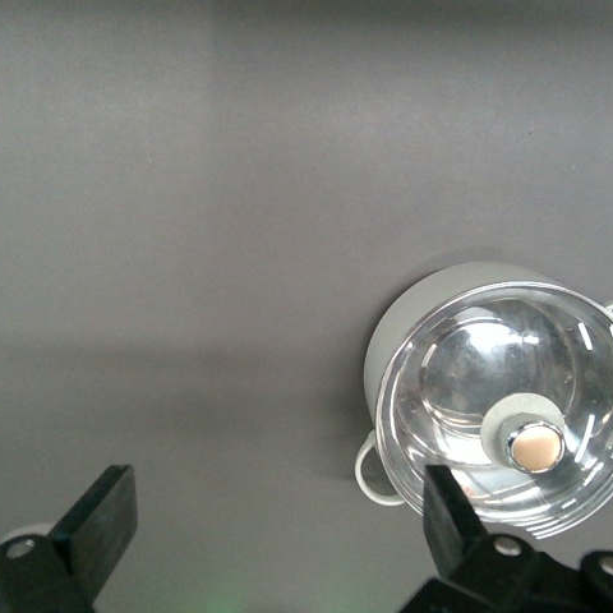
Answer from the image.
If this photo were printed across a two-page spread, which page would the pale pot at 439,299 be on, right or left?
right
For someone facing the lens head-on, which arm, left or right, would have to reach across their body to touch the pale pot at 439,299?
right
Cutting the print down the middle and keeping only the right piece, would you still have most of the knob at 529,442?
yes
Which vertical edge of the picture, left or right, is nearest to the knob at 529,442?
right
